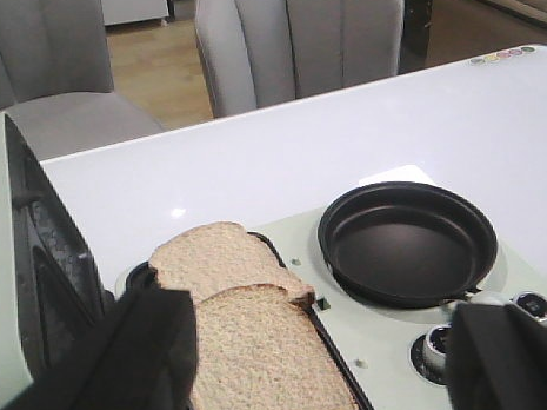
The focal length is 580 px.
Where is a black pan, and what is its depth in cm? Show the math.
Location: (404, 244)
Endpoints: (318, 239), (497, 250)
Size in pixels = sqrt((497 - 318)**2 + (250 - 239)**2) = 179 px
True size ~ 16.2 cm
Depth = focal length * true size / size in pixels = 580 * 16.2 / 179 = 52.5 cm
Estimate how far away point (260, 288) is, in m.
0.466
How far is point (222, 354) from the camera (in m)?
0.429
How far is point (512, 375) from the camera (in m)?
0.089
